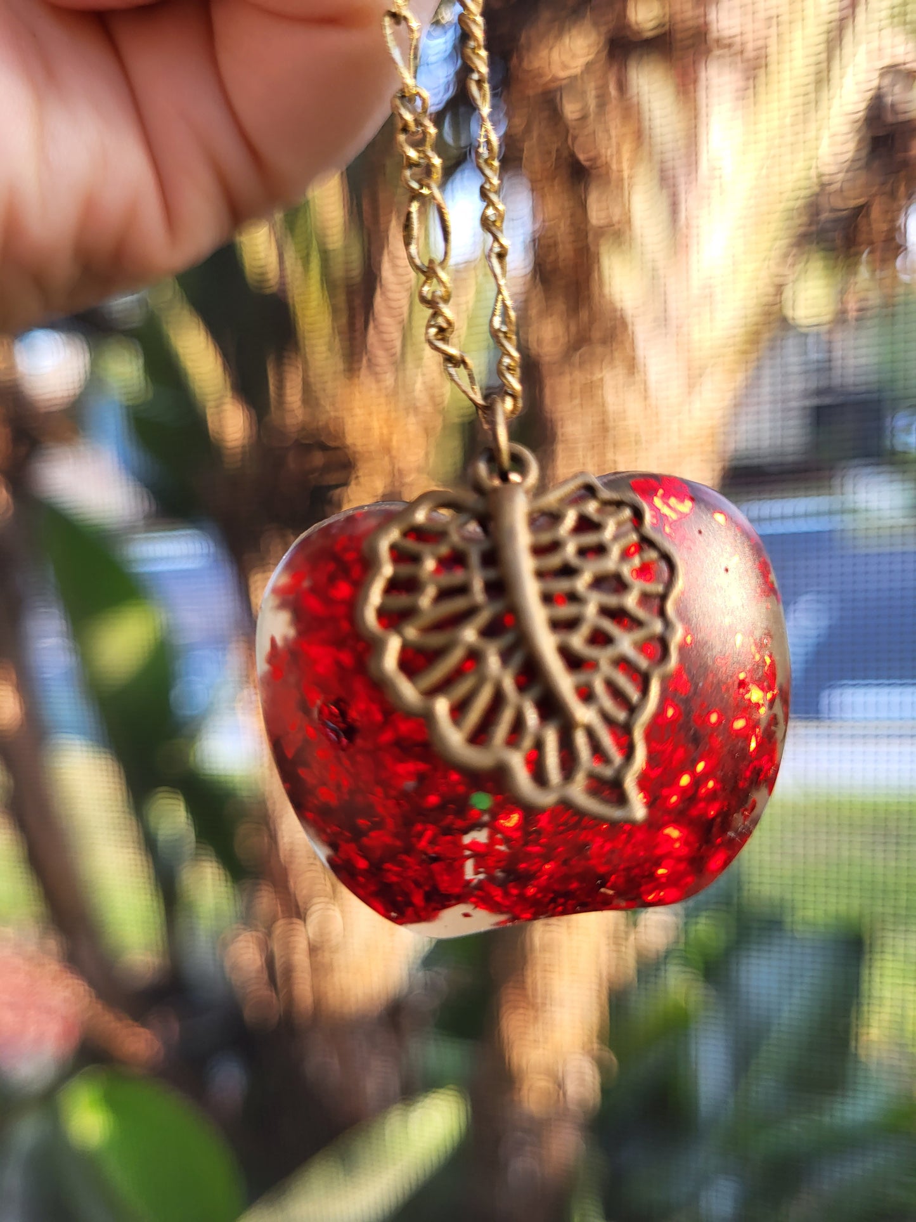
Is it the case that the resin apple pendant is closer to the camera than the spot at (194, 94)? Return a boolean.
True
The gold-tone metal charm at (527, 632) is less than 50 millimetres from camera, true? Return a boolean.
False
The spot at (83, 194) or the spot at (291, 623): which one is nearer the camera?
spot at (291, 623)
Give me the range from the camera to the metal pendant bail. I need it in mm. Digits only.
96
